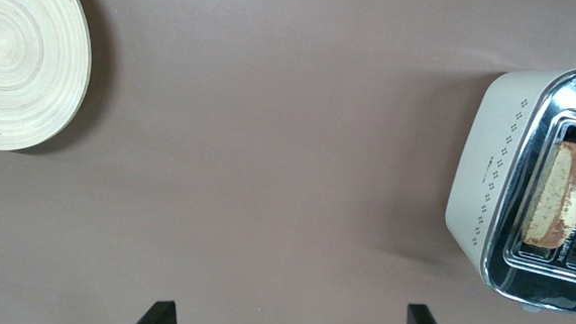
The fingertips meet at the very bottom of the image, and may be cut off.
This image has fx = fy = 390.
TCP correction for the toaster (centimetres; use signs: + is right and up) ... 20.3, 3.4
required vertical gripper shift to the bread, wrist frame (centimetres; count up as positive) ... 1.7
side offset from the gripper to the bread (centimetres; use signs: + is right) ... 22.9
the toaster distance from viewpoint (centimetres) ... 39.0
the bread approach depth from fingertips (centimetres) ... 18.8
